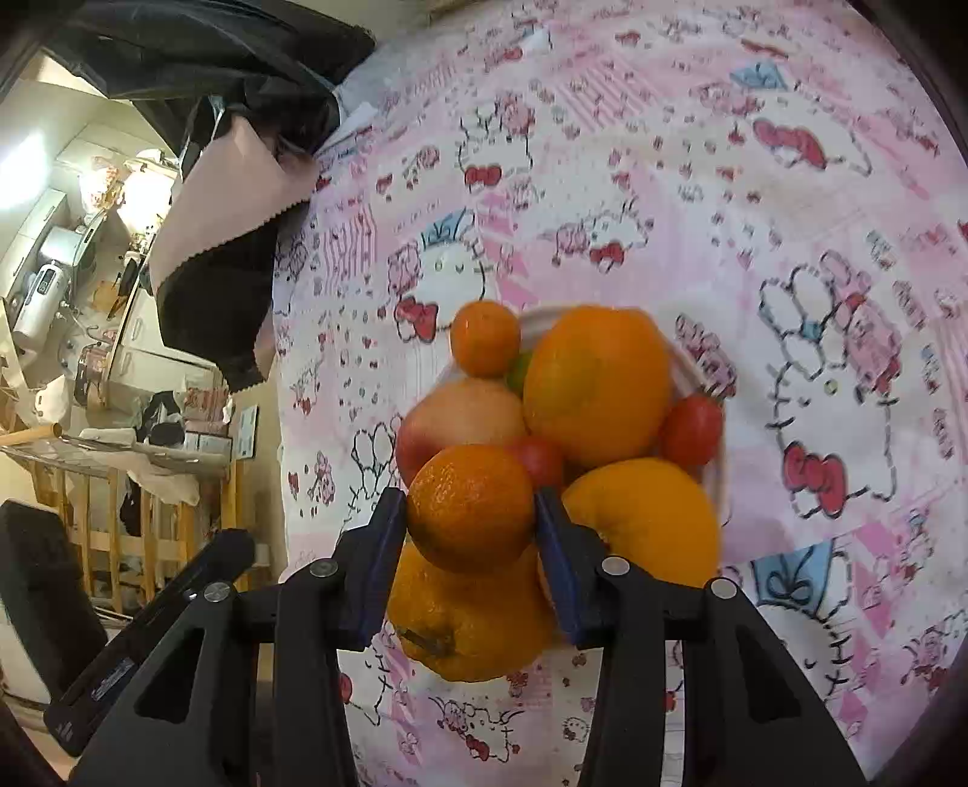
A list sorted from nearest to farthest from the camera puts the apple before the mandarin @ [469, 509]. Is that order wrong or correct?
wrong
A shout from the camera bounces off each object. Which of the mandarin @ [469, 509] or the apple sends its echo back quicker?
the mandarin
